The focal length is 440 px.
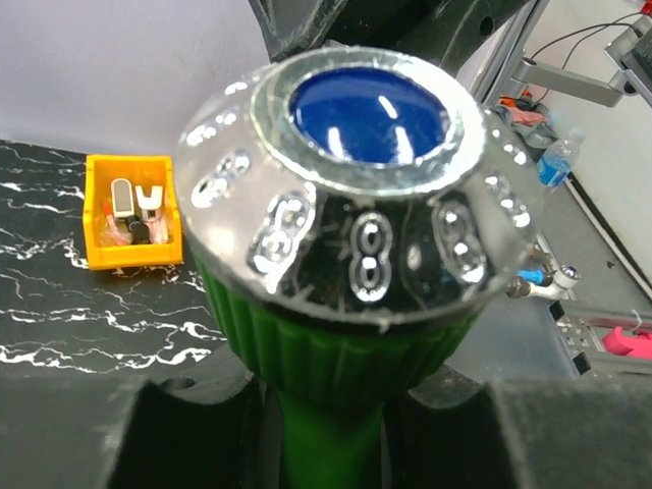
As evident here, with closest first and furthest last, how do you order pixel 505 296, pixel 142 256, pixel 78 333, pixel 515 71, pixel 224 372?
pixel 224 372 → pixel 78 333 → pixel 142 256 → pixel 515 71 → pixel 505 296

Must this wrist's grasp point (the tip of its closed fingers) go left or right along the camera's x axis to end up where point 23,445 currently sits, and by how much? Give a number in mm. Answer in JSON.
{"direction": "left", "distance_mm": 22}

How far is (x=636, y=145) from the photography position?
7.919 feet

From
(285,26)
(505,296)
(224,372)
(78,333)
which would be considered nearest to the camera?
(224,372)

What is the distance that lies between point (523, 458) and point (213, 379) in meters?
0.057

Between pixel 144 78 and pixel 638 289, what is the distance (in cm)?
248.6

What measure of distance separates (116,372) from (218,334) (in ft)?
0.425

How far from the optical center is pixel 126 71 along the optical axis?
0.713m

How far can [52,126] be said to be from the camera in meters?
0.775

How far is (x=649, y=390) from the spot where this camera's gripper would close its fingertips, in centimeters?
11.9

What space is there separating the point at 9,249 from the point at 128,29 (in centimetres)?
36.4

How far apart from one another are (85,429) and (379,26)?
7.68 inches

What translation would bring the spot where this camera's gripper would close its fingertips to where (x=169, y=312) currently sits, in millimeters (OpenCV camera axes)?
(-211, 73, 448)

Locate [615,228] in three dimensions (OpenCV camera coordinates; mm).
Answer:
(1675, -92, 2492)

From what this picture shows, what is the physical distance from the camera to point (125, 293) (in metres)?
0.601

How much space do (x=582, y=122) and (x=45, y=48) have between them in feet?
10.007

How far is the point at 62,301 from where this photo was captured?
1.869 ft

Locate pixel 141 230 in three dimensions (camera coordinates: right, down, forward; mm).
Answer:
(-273, -20, 655)

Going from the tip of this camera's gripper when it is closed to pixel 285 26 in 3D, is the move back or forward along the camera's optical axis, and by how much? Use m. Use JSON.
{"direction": "back", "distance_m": 0.020}

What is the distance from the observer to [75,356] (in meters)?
0.525

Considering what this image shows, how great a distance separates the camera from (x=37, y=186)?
69.3cm

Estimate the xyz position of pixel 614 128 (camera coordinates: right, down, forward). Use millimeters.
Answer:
(1718, -687, 2566)

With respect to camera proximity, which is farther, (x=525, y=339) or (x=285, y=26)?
(x=525, y=339)

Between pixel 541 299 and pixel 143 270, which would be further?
pixel 541 299

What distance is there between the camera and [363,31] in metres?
0.188

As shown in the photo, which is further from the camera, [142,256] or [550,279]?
[550,279]

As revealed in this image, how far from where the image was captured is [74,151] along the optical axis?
2.522 feet
